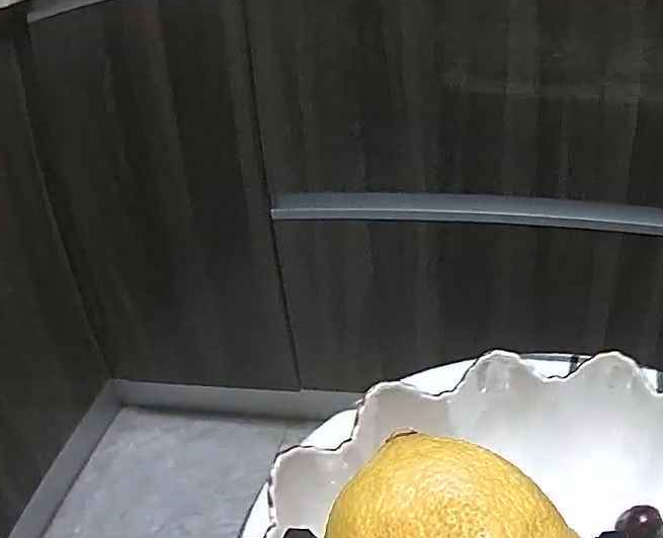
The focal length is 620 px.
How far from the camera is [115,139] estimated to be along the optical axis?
86.8cm

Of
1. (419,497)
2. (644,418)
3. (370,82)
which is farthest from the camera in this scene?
(370,82)

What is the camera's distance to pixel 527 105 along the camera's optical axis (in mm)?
712

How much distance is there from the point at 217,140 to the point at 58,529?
687mm

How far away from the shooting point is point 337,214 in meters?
0.848

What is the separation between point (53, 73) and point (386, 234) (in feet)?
1.825

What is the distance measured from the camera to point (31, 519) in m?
0.885

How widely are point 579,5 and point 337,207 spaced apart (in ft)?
1.335

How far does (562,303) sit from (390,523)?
2.576 ft

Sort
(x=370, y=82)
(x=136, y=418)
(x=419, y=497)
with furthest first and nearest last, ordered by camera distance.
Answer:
(x=136, y=418) > (x=370, y=82) > (x=419, y=497)

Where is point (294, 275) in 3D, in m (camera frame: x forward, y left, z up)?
(0.917, 0.055, -0.009)

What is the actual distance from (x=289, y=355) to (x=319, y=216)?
0.257 meters

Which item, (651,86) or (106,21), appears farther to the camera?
(106,21)

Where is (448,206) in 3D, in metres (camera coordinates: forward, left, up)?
(0.803, -0.151, 0.083)

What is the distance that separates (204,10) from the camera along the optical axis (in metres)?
0.745

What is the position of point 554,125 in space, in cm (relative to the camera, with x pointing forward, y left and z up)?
(71.4, -26.2, 18.3)

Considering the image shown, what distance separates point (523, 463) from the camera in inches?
11.98

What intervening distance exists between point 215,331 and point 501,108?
56.7 cm

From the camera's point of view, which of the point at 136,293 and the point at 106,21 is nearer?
the point at 106,21

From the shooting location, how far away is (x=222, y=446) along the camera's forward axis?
1.060m

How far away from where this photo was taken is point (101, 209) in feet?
3.077

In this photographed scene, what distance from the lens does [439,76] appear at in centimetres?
72.5

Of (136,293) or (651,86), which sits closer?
(651,86)
